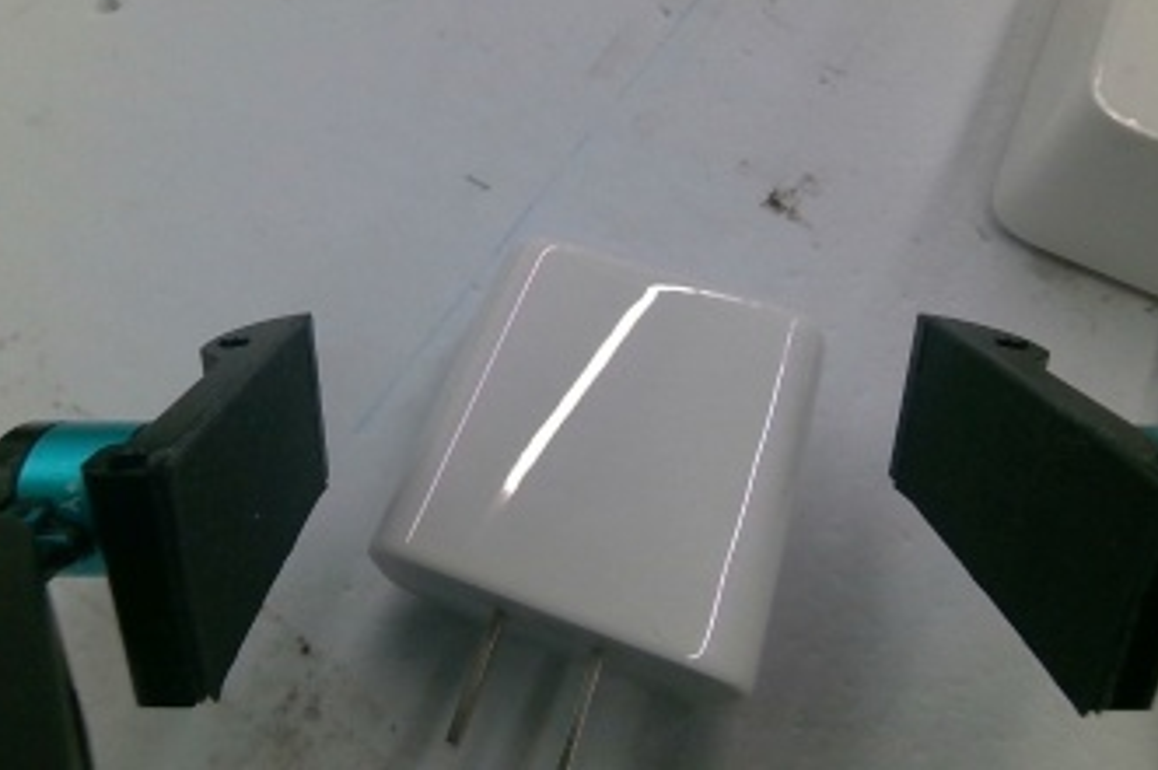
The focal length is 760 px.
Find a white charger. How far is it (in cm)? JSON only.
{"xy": [606, 463], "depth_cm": 9.2}
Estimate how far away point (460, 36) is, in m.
0.17
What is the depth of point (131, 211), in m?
0.14
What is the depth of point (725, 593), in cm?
8.5
